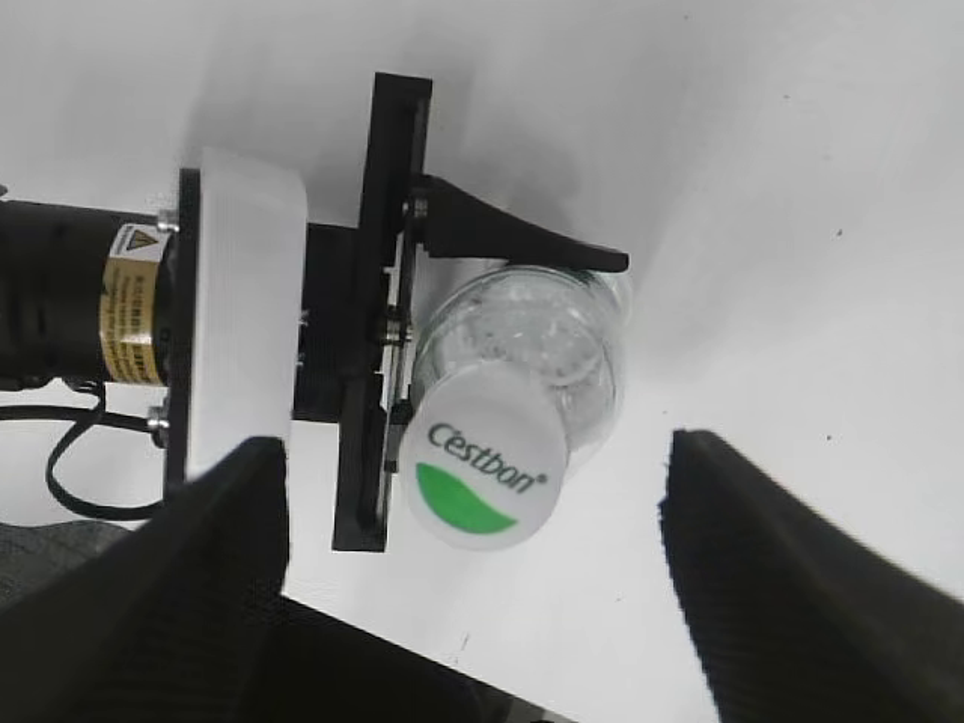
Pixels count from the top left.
fingertip plane to the cap at (479, 463) (centimetres): 1.3
